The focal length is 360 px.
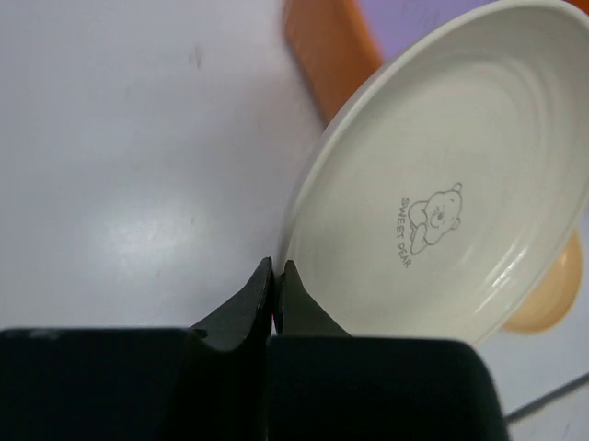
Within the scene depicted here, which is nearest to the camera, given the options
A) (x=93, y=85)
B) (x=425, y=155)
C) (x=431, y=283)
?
(x=425, y=155)

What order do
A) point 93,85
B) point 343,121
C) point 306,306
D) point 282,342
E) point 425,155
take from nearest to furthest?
point 282,342, point 306,306, point 343,121, point 425,155, point 93,85

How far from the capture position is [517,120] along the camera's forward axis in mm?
180

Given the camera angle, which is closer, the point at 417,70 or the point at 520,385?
the point at 417,70

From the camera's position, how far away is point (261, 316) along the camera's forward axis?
0.09m

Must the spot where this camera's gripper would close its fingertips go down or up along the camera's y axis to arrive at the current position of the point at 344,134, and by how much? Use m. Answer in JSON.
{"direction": "up", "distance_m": 0.052}

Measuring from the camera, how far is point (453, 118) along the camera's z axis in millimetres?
165

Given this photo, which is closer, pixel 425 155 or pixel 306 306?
pixel 306 306

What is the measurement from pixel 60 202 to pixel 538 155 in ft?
1.30

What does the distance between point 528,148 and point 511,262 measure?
0.07m

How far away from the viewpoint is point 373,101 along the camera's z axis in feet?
0.46

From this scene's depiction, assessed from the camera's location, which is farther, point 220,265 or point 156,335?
point 220,265

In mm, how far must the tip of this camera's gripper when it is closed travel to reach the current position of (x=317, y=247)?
20

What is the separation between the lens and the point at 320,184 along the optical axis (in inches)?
5.69

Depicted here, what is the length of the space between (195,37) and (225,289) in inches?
11.19

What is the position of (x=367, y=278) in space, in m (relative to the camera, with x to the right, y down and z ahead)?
(0.038, 0.029, 0.184)

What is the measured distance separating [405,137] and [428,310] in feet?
0.37

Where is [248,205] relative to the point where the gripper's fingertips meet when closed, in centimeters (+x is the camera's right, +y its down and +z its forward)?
(-4.4, -3.7, 25.0)

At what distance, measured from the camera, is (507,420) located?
46.4 centimetres

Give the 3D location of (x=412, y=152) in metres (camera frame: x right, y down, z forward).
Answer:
(0.054, -0.032, 0.163)

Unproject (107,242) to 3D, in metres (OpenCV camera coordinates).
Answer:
(-0.186, 0.019, 0.359)

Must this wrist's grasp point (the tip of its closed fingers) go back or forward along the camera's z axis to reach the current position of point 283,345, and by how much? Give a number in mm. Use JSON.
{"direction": "back", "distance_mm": 116}

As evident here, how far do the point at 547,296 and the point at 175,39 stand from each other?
0.58m

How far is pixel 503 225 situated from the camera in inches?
8.45

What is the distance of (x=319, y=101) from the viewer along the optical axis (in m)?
0.41

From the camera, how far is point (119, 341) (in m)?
0.03

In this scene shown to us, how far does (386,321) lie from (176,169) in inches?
10.90
